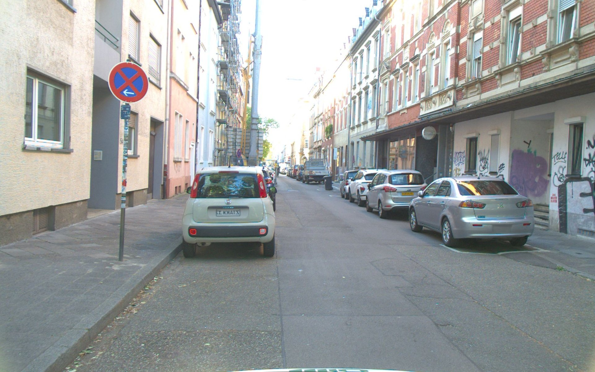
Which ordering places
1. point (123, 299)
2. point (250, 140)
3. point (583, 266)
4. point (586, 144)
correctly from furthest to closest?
point (250, 140)
point (586, 144)
point (583, 266)
point (123, 299)

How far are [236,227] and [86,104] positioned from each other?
523 cm

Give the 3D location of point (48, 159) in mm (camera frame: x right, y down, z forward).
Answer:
(-4688, -422, 9257)

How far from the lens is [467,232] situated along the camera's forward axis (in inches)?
409

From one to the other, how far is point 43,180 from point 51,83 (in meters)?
1.82

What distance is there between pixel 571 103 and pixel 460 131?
750cm

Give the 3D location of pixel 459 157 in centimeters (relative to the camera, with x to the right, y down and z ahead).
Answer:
(648, -98, 2063)

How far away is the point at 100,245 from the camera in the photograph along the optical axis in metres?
8.59

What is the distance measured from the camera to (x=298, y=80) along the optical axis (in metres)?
39.1

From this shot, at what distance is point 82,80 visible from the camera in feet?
35.6

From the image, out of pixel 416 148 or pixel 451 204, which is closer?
pixel 451 204

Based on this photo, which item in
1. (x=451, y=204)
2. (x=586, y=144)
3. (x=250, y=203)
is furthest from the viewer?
(x=586, y=144)

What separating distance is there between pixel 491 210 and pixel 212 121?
27.1 metres

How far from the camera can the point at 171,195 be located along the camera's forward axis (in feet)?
67.8

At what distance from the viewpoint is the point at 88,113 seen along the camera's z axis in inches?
444

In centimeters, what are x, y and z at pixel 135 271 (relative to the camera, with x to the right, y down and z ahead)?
(-229, 116, 687)

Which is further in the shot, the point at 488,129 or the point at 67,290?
the point at 488,129

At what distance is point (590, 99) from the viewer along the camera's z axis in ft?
40.6

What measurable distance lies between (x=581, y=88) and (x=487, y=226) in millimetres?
4294

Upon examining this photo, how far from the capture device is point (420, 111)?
26.0m

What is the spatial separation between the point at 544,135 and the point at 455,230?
763 centimetres

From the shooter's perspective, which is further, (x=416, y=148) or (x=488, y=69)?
(x=416, y=148)

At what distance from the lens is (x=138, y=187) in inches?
629
